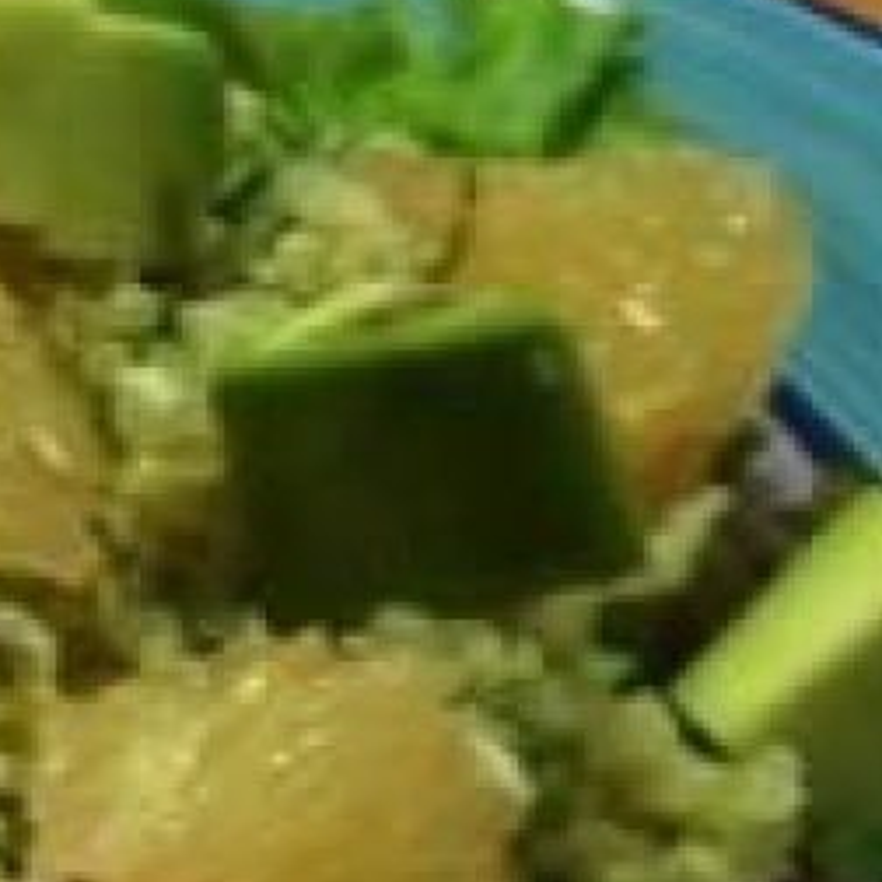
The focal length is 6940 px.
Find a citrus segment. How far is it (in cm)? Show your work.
Location: (267, 845)
Edges: (29, 869), (516, 817)
Apparent size = sqrt((516 - 29)^2 + (869 - 817)^2) = 490 px
True size: about 4.1 cm
Depth = focal length * true size / apparent size = 6940 * 4.1 / 490 = 58.1 cm
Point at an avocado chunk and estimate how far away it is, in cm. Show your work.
Location: (421, 463)
Edges: (225, 456), (621, 474)
Apparent size = sqrt((621 - 225)^2 + (474 - 456)^2) = 396 px
True size: about 3.4 cm
Depth = focal length * true size / apparent size = 6940 * 3.4 / 396 = 59.6 cm
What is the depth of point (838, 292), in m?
0.700
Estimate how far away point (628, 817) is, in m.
0.619
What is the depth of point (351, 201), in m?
0.639
